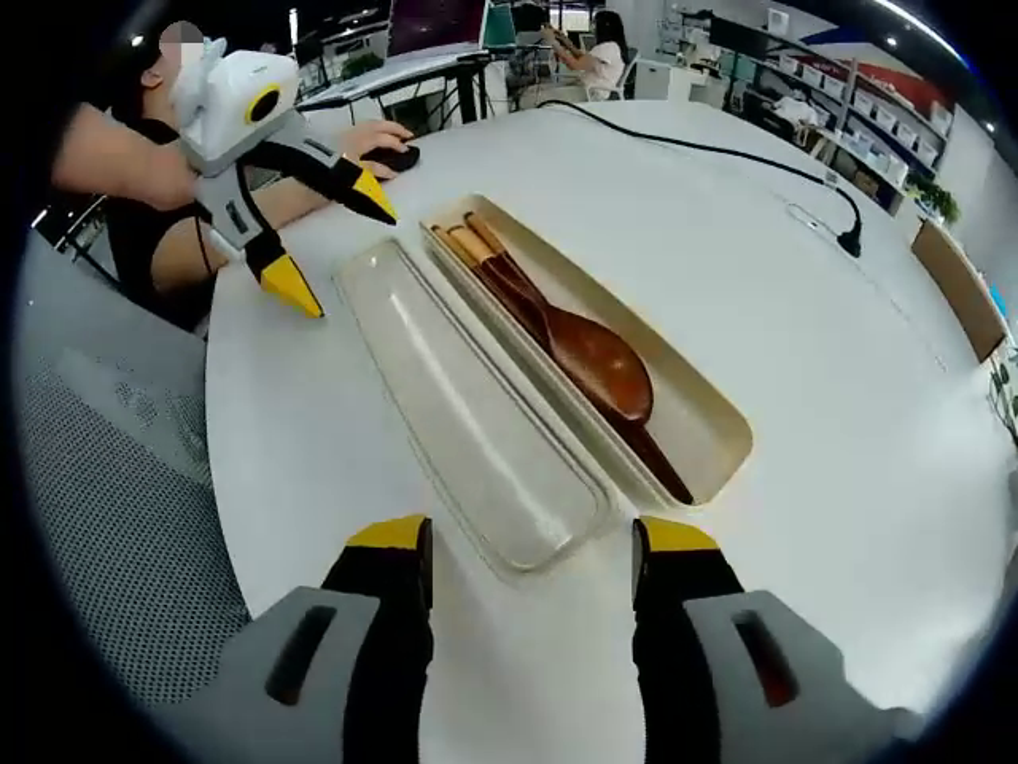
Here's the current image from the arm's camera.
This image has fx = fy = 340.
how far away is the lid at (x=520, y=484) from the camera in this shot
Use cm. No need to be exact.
14 cm
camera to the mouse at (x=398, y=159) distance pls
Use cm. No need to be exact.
30 cm
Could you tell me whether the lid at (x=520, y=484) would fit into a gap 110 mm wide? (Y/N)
Y
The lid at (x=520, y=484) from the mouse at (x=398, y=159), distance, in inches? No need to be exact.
14 in
